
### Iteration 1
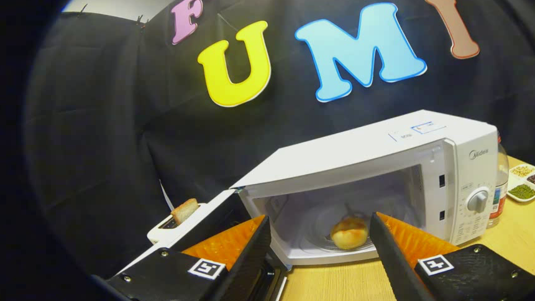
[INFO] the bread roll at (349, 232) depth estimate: 30.6 cm

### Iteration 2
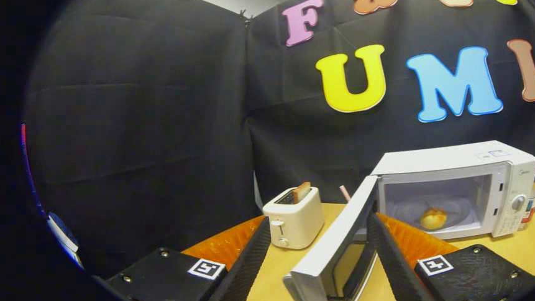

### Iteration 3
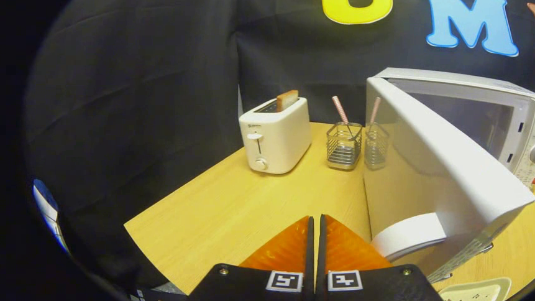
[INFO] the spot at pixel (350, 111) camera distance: 73.8 cm
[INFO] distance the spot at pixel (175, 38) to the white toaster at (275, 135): 65.3 cm
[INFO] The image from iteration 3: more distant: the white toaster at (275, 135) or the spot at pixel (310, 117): the spot at pixel (310, 117)
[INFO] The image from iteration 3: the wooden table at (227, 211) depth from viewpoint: 42.0 cm
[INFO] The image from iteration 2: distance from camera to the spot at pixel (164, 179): 75.7 cm
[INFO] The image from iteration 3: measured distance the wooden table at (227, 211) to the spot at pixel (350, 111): 61.4 cm
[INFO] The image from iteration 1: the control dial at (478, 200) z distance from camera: 15.4 cm
